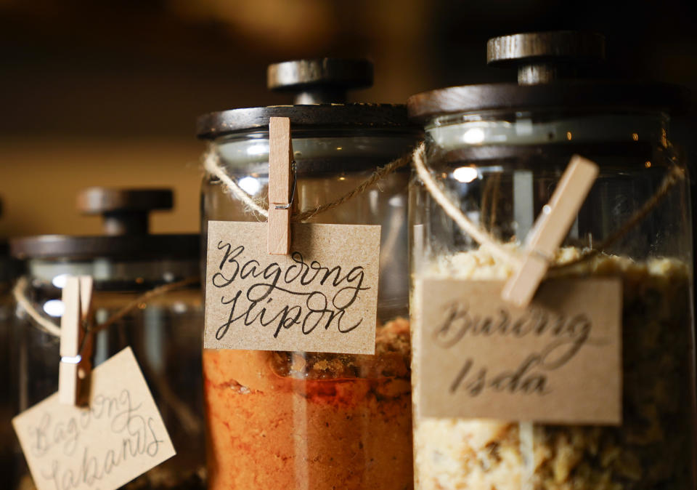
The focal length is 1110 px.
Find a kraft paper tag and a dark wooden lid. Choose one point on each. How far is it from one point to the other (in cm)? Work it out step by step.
Kraft paper tag: pixel (522, 351), depth: about 48.3 cm
Dark wooden lid: pixel (548, 97), depth: about 48.8 cm
Gap in the image plane: about 11.1 cm
Depth gap = 48.8 - 48.3 = 0.5 cm
Total distance = sqrt(gap in the image plane^2 + depth gap^2) = sqrt(11.1^2 + 0.5^2) = 11.1 cm
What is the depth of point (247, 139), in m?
0.59
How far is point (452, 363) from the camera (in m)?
0.49
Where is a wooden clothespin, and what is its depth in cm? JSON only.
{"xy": [550, 230], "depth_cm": 47.8}
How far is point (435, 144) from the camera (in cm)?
54.7
